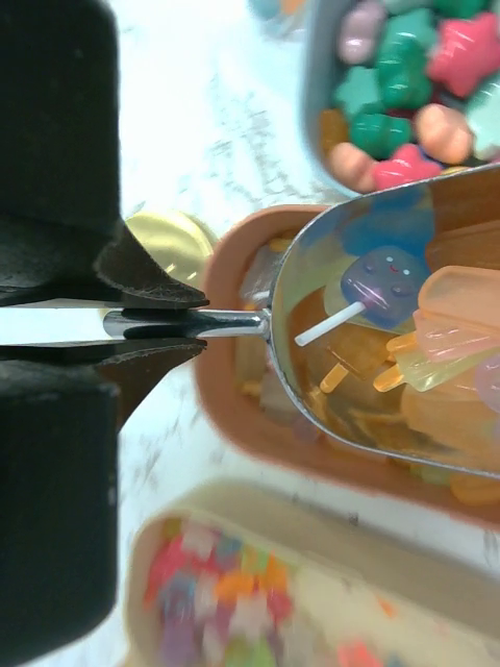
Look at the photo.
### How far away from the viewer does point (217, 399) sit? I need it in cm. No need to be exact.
19 centimetres

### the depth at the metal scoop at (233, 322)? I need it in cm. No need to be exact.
12 centimetres

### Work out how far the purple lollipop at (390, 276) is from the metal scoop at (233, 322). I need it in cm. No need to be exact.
4 centimetres

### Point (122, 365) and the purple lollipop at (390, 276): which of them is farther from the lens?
The purple lollipop at (390, 276)

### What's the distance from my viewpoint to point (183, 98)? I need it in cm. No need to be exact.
22 centimetres

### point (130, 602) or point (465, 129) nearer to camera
Point (465, 129)

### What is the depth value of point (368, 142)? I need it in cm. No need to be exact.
16 centimetres

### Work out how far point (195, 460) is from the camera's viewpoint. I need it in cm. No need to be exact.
23 centimetres

